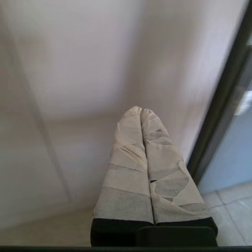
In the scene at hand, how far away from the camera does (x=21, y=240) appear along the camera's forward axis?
101.2cm

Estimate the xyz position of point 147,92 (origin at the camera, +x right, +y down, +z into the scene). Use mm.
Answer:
(57, -92, 639)

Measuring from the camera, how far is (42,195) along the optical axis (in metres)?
0.886

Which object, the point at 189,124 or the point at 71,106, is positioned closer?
the point at 71,106

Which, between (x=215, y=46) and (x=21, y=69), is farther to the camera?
(x=215, y=46)

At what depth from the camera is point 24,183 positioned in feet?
2.576

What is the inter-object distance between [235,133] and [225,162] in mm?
202

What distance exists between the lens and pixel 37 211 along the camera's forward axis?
3.225 feet

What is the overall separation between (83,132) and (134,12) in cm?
36.3

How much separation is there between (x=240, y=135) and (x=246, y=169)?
0.352m

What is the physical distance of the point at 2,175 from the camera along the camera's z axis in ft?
2.352

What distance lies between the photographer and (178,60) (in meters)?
0.586

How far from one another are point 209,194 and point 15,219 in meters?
0.941

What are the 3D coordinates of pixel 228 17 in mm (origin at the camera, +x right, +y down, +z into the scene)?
(235, -251, 534)

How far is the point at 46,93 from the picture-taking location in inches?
21.19

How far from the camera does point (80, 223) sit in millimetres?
1067

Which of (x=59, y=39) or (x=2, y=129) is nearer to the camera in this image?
(x=59, y=39)

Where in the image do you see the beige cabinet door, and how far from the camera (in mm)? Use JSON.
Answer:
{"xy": [1, 105], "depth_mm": 524}
